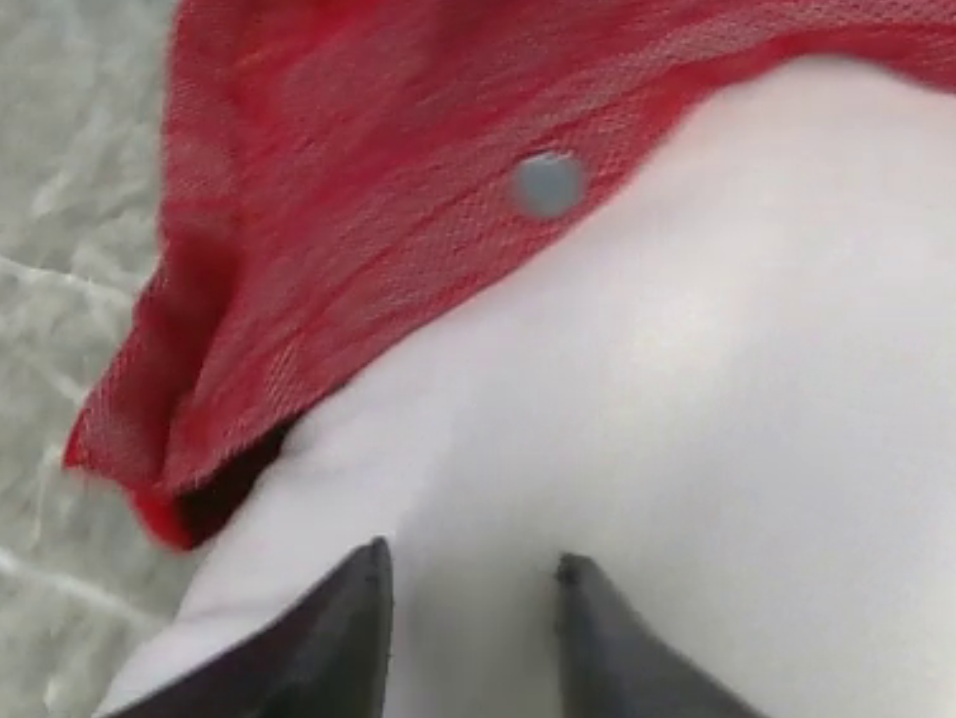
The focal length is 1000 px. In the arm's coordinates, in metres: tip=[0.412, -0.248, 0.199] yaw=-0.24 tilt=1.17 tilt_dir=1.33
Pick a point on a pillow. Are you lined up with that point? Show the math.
Pillow: at (931, 417)
Spot straight below the gripper: (477, 582)
Gap right in the picture: about 0.068 m
Gap up in the picture: about 0.024 m
Picture right, in the arm's axes = (cos(yaw), sin(yaw)) = (cos(-0.24), sin(-0.24)) = (0.971, -0.238)
Picture up, in the arm's axes = (-sin(yaw), cos(yaw)) = (0.238, 0.971)
Move = gap right * picture right + gap up * picture up = 0.068 * (0.971, -0.238) + 0.024 * (0.238, 0.971) = (0.072, 0.007) m
Goal = tip + move = (0.412, -0.248) + (0.072, 0.007) = (0.484, -0.241) m
Length of the move = sqrt(0.072^2 + 0.007^2) = 0.072 m
Lined up (within 0.02 m)? 0.072 >= 0.02, so no
